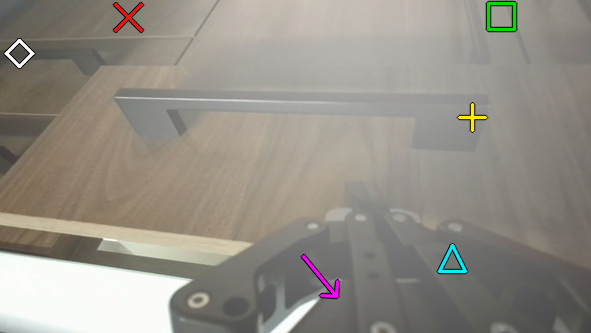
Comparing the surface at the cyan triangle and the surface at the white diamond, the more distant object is the surface at the white diamond.
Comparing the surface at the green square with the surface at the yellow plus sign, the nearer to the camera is the surface at the yellow plus sign.
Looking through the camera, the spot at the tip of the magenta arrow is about 90 mm away.
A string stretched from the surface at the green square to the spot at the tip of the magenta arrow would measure 426 mm.
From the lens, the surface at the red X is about 544 mm away.
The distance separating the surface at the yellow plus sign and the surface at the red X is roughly 561 mm.
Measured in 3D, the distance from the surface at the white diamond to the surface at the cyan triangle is 647 mm.
